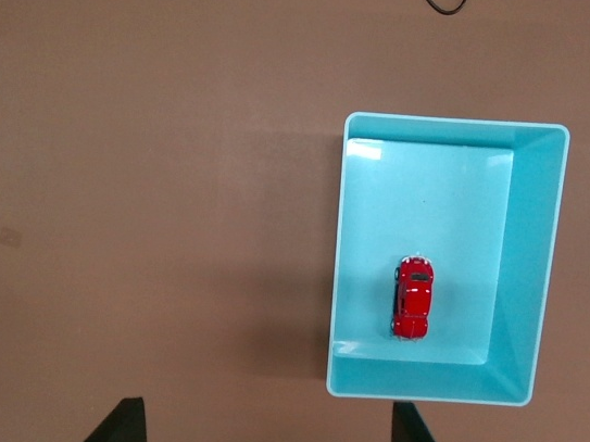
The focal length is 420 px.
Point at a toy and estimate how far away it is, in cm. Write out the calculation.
Position in the image: (414, 273)
Endpoints: (409, 338), (416, 256)
Size in the image = √((416 - 409)² + (338 - 256)²) = 82 px
True size ≈ 10.6 cm
Distance = focal length · true size / size in the image = 420 · 10.6 / 82 = 54.3 cm
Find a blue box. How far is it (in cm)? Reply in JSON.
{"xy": [455, 192], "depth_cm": 55.1}
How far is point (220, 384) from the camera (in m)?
0.59
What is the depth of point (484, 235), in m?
0.56
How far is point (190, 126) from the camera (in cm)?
54.8
